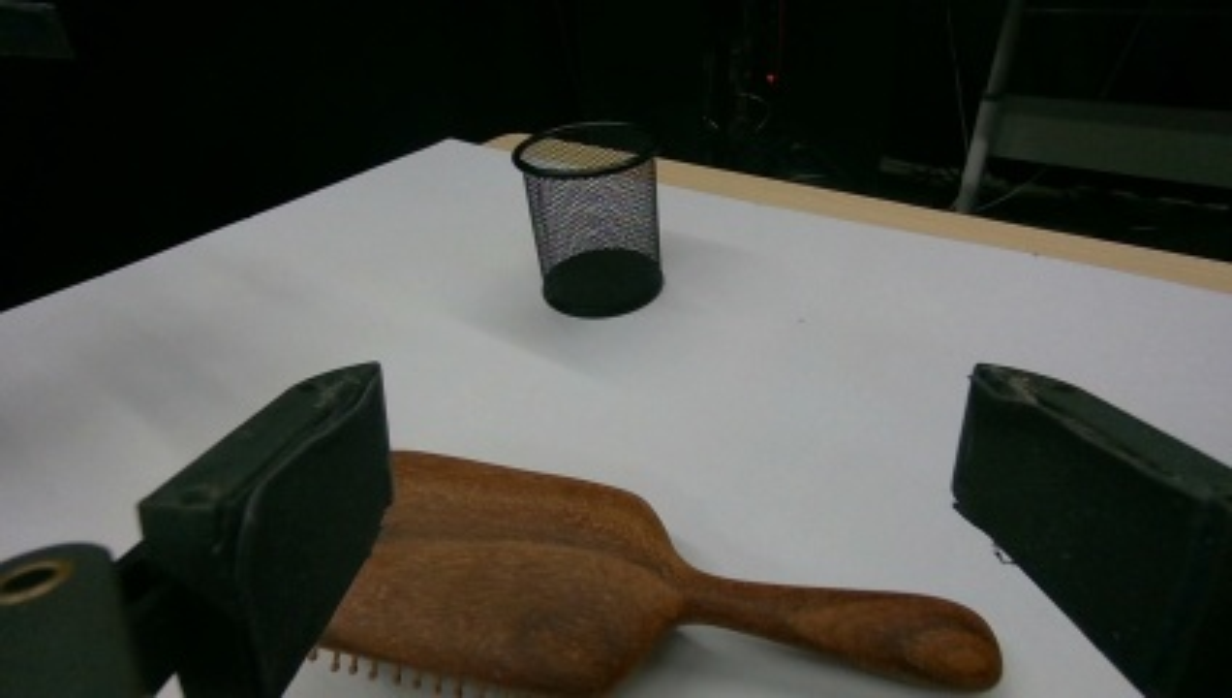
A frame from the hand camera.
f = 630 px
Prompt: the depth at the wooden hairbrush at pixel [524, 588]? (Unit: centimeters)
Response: Approximately 20.6 centimeters

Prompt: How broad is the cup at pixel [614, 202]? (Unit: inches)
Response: Approximately 2.9 inches

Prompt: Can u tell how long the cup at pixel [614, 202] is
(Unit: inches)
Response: Approximately 5.0 inches

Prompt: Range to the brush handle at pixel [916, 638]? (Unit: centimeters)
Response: Approximately 19.8 centimeters

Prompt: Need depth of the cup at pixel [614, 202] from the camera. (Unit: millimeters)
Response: Approximately 361 millimeters

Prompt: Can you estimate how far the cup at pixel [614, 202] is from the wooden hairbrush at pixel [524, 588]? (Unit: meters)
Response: Approximately 0.226 meters

